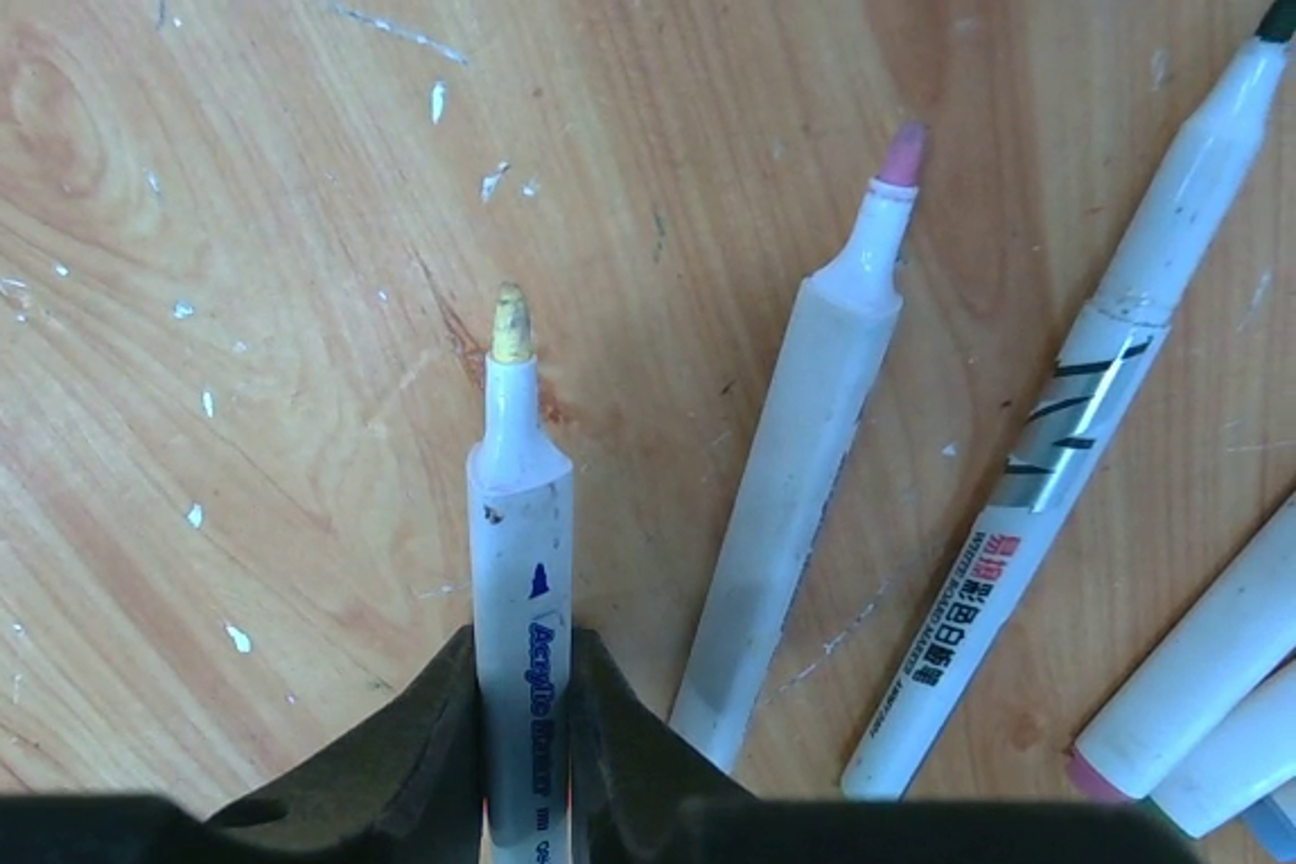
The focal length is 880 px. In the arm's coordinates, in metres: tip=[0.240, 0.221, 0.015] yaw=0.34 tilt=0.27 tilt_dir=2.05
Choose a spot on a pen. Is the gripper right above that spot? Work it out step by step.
Pen: pixel (1123, 325)
Where the gripper would land: (528, 651)
Error right in the picture ≈ 0.073 m
Error up in the picture ≈ 0.063 m
Picture right, in the arm's axes = (cos(yaw), sin(yaw)) = (cos(0.34), sin(0.34)) = (0.943, 0.333)
Picture up, in the arm's axes = (-sin(yaw), cos(yaw)) = (-0.333, 0.943)
Move = error right × picture right + error up × picture up = 0.073 × (0.943, 0.333) + 0.063 × (-0.333, 0.943) = (0.048, 0.084) m
Target = tip + move = (0.240, 0.221) + (0.048, 0.084) = (0.288, 0.305) m
Length of the move = √(0.048² + 0.084²) = 0.097 m
Lined up (within 0.02 m)? 0.097 ≥ 0.02, so no
